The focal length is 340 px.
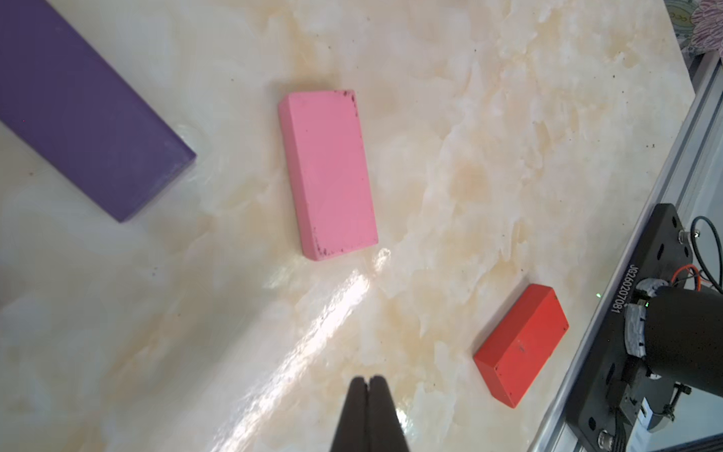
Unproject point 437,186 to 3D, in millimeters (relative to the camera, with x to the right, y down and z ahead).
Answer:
(39, -20, 174)

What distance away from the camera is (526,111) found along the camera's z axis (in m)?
0.204

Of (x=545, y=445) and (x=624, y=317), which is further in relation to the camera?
(x=624, y=317)

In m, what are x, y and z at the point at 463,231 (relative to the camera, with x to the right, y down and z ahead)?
(0.055, 0.002, 0.183)

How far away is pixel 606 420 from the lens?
0.238 metres

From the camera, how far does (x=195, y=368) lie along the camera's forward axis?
0.125m

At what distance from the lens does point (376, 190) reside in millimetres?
157

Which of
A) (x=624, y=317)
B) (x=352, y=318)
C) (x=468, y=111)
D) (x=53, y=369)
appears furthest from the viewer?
(x=624, y=317)

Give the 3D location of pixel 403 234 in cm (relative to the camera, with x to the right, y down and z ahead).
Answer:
(2.0, 0.3, 16.5)

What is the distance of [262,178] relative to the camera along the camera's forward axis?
0.133 metres

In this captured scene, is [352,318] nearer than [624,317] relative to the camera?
Yes

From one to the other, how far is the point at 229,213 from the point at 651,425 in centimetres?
37.3

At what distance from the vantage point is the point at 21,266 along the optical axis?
102 millimetres

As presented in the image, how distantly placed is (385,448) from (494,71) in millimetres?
188

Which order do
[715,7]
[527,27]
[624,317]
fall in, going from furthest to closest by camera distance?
1. [715,7]
2. [624,317]
3. [527,27]

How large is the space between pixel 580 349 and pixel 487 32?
0.682 feet

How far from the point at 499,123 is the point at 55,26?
193 mm

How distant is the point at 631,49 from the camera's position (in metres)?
0.261

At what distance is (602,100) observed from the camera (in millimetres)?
243

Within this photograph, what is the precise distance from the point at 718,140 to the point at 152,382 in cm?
53.2

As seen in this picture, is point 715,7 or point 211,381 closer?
point 211,381

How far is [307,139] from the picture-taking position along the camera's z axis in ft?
0.417

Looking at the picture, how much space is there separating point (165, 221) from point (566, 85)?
0.248 m
